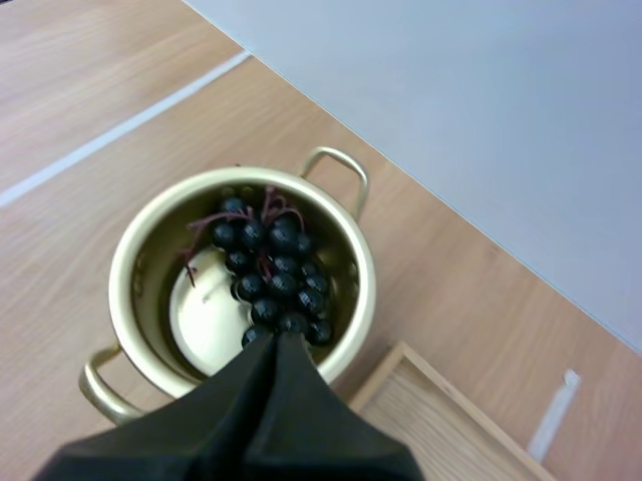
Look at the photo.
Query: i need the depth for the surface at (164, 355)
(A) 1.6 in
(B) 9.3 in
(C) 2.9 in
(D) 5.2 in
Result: B
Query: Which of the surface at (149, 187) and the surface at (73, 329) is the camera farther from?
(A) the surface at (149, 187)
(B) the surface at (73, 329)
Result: A
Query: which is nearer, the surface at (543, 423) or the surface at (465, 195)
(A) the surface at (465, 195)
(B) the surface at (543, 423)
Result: B
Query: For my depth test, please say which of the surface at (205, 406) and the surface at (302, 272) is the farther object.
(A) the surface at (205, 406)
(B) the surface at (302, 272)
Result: B
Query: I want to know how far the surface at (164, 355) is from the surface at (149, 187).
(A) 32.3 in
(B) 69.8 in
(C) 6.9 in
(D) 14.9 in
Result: C
